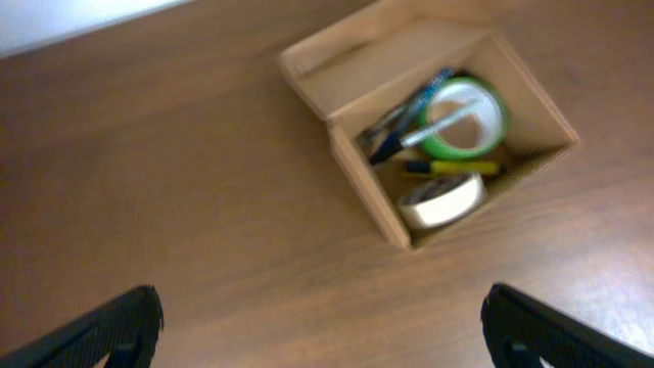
To line the hand up with the box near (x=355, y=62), how far left or right, and how far up or down? Measure in cm. Return JSON. Use signs: + is right and down. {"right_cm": 3.2, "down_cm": -2.8}
Estimate the left/right move needed to align the gripper with the white tape roll near (x=446, y=198). Measure in cm. Return JSON. Positive means right. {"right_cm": 11.3}
Is the yellow highlighter right of the gripper or left of it? Return JSON. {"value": "right"}
What advance is still needed to bring the fingertips level with the yellow highlighter? Measure in cm. Return JSON. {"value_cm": 28.8}
